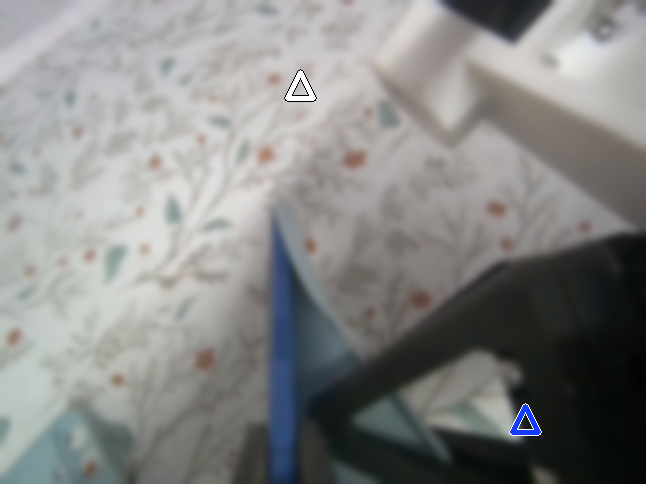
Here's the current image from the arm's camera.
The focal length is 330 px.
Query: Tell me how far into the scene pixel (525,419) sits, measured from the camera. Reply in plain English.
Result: In camera coordinates, pixel (525,419) has a depth of 7.5 cm.
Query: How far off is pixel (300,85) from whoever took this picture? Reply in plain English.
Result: Seen from the camera, pixel (300,85) lies at a depth of 32.0 cm.
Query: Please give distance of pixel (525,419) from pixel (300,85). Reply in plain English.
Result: The straight-line distance between pixel (525,419) and pixel (300,85) is 30.8 cm.
